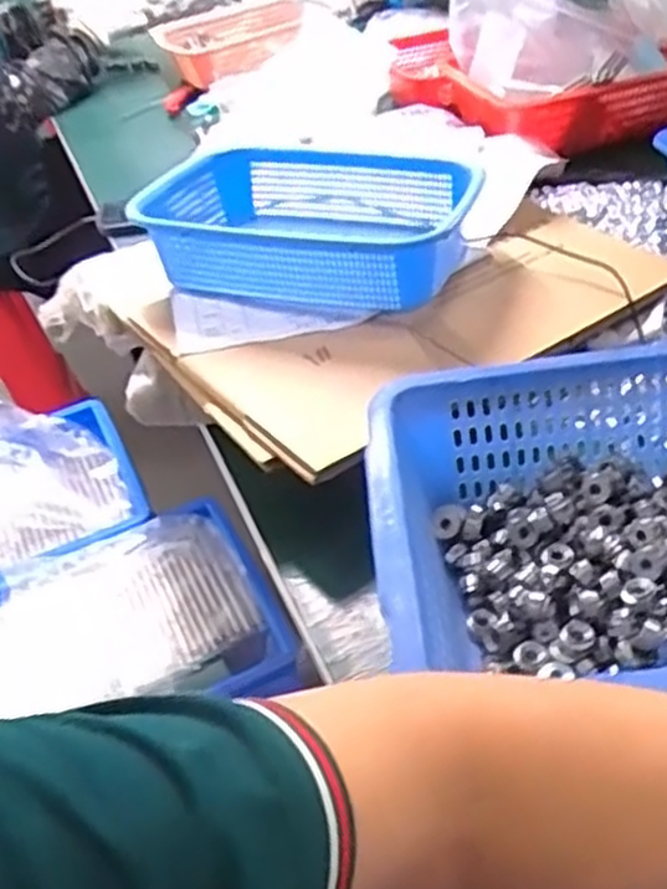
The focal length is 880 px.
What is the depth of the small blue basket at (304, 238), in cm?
81.5
